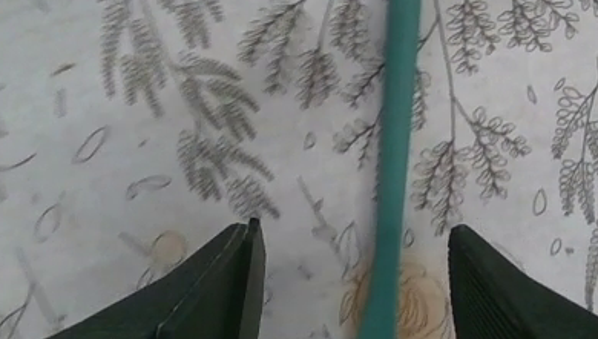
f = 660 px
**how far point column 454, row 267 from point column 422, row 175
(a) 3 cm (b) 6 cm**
(b)

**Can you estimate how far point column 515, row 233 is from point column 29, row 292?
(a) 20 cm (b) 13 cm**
(b)

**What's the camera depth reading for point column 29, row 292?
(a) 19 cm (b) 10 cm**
(a)

